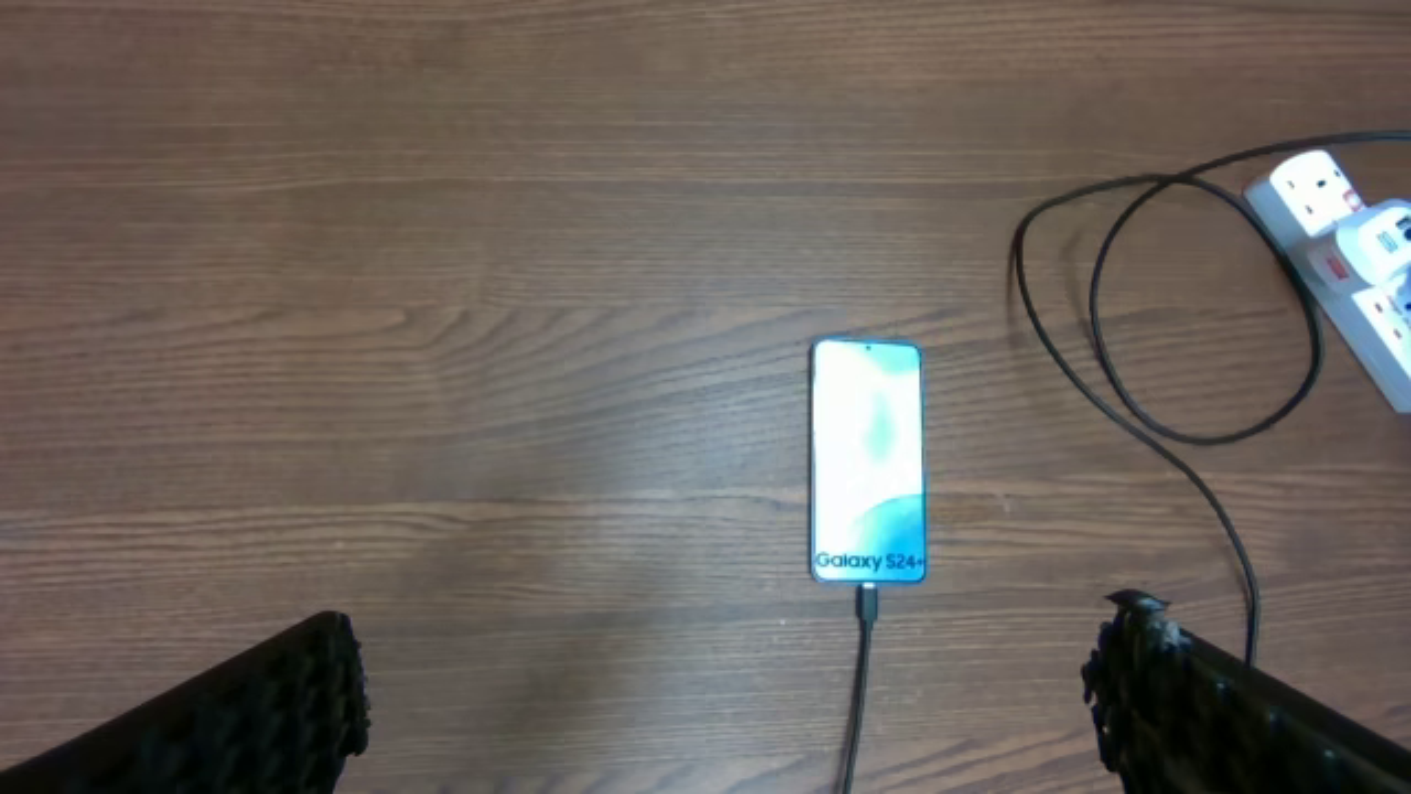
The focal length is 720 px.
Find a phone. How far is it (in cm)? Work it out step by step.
Position in the image: (869, 400)
Endpoints: (868, 340), (868, 581)
Span in the image = 581 - 340 = 241 px
Actual span ≈ 15.6 cm
Depth = focal length × actual span / span in the image = 720 × 15.6 / 241 = 46.6 cm
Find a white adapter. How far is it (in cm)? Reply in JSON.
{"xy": [1345, 239], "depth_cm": 48.9}
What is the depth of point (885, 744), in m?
0.443
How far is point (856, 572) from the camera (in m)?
0.452
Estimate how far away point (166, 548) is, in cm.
41.0
